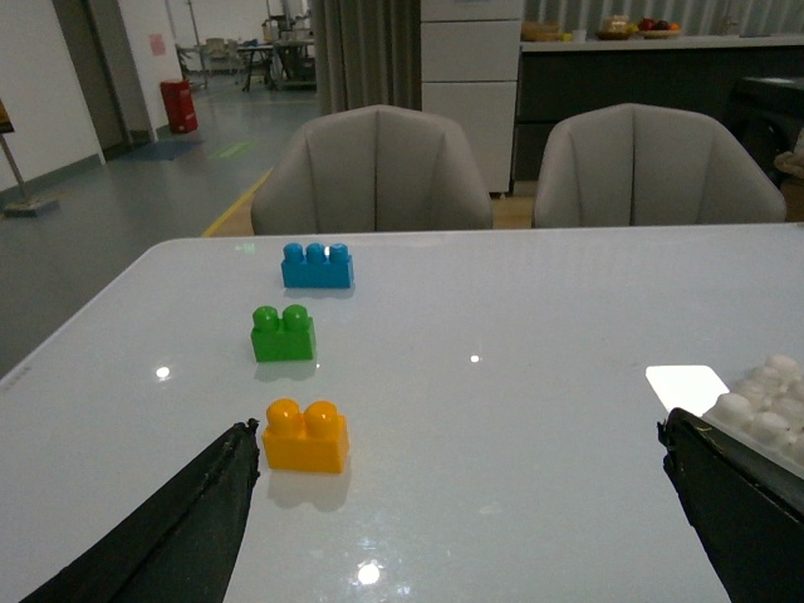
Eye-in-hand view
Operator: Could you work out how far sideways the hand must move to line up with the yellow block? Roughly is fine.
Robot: 9 cm left
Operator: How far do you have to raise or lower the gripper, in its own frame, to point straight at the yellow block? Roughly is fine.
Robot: 22 cm down
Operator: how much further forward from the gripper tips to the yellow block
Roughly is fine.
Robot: approximately 22 cm
